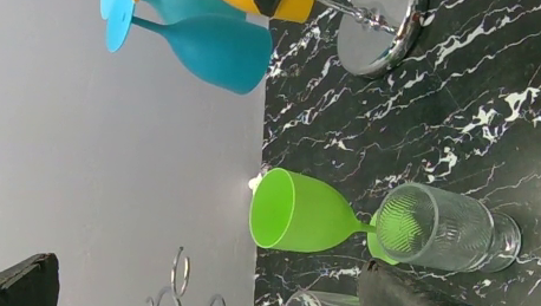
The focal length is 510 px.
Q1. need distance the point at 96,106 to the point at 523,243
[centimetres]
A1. 59.8 centimetres

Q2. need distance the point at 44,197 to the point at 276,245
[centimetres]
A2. 37.9 centimetres

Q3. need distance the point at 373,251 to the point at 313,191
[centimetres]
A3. 15.3 centimetres

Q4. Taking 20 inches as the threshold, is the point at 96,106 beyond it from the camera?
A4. yes

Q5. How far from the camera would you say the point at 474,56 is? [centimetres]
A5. 57.2 centimetres

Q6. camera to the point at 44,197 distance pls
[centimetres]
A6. 69.1 centimetres

